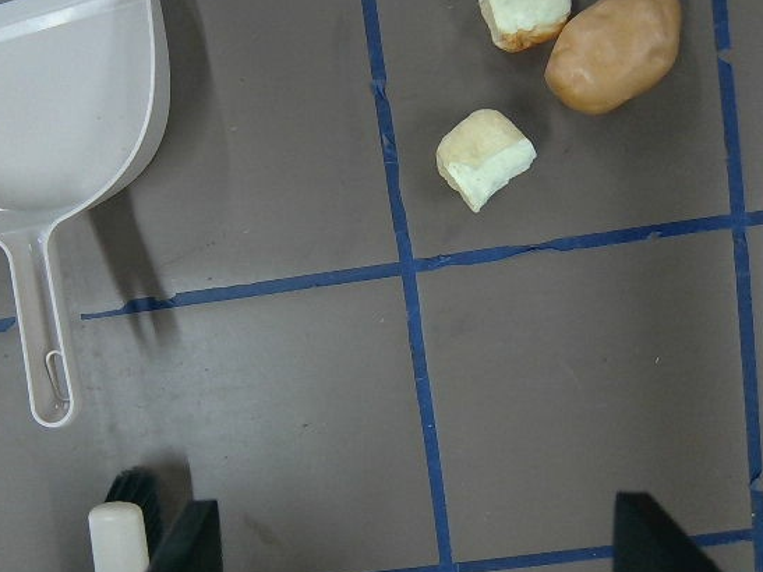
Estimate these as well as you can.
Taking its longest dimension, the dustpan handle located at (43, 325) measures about 5.0 in.
